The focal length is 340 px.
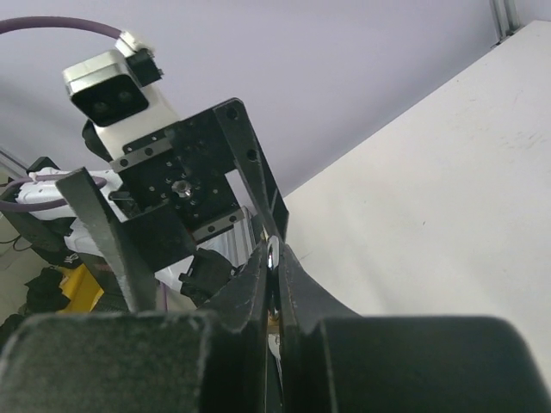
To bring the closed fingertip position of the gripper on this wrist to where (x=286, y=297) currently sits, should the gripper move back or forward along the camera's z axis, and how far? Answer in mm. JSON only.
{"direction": "back", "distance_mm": 61}

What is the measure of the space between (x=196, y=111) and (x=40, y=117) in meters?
0.31

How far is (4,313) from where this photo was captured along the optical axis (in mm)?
2308

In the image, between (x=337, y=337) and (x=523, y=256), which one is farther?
(x=523, y=256)

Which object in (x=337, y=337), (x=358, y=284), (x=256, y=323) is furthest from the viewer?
(x=358, y=284)

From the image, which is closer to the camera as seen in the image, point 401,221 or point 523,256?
point 523,256

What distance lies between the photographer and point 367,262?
1.756 ft

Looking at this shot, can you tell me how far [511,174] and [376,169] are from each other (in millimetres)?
234

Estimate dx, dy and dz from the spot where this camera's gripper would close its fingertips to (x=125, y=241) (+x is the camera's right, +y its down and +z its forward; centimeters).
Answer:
(-10.5, 0.4, 8.6)

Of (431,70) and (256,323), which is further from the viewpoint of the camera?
(431,70)

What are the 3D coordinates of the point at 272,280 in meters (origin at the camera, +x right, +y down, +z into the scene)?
(-0.001, 0.023, 0.112)

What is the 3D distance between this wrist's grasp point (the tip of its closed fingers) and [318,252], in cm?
47.8

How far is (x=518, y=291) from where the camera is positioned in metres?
0.38

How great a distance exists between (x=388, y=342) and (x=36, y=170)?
1.805ft

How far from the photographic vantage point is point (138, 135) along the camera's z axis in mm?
251

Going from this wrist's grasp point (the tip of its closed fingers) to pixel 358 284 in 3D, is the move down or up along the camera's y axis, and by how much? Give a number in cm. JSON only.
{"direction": "down", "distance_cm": 9.6}

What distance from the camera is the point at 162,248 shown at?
0.27 meters

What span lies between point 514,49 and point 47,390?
2.789 feet

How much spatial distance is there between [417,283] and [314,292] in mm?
424

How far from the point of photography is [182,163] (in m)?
0.25

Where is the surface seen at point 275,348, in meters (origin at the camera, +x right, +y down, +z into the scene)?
(-0.001, 0.221, 0.539)

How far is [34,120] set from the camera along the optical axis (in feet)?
2.22

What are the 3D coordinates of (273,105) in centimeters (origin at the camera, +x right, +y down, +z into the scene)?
(-0.7, -23.6, 75.1)

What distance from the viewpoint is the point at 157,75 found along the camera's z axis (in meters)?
0.23

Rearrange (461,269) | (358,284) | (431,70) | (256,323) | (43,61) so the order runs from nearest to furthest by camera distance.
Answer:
(256,323)
(461,269)
(358,284)
(43,61)
(431,70)

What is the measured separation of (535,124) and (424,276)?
299 millimetres

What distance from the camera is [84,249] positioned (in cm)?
51.1
